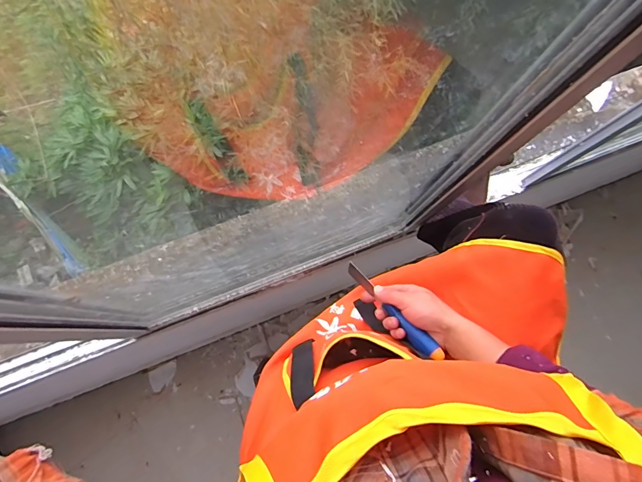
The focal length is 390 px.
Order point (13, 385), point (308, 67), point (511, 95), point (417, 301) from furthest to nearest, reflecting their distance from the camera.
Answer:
1. point (308, 67)
2. point (13, 385)
3. point (417, 301)
4. point (511, 95)

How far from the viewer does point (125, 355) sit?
158.9 centimetres

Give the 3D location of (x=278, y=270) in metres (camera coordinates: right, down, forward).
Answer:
(-0.093, 0.063, 0.833)

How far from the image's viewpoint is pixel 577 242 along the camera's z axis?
1935 millimetres

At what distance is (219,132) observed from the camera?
9.071 feet

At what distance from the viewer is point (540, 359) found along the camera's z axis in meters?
0.46

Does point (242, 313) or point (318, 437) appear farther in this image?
point (242, 313)

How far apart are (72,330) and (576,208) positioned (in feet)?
6.98

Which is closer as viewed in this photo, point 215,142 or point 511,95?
point 511,95

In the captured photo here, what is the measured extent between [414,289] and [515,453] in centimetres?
32.4

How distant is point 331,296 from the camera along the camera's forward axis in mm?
1786

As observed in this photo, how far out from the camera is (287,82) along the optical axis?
2737 mm

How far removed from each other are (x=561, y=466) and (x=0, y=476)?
349 millimetres

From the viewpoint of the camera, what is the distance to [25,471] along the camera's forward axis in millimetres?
270

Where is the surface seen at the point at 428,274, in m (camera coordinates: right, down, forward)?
(0.151, 0.047, 0.573)

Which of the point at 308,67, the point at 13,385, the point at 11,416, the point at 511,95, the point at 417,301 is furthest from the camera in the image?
the point at 308,67

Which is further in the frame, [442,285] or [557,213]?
[557,213]

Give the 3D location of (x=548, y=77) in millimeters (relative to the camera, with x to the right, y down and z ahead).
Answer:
(221, -160, 406)

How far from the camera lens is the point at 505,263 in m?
0.50

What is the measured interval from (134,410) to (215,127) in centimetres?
192.2

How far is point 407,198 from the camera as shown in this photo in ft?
2.99

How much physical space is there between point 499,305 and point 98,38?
2.07m

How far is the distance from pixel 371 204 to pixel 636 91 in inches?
29.95
